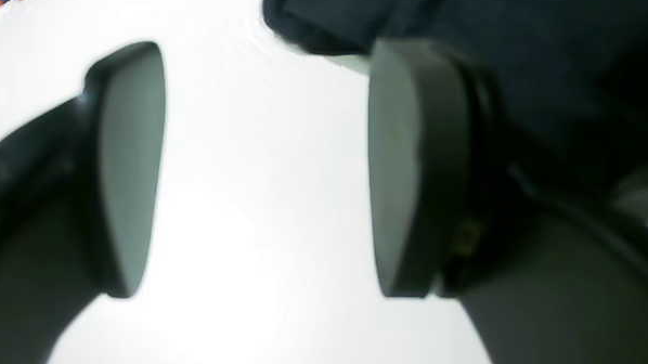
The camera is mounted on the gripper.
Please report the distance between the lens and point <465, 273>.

98mm or so.

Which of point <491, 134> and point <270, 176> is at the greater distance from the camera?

Point <270, 176>.

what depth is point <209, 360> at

Its depth is about 225mm.

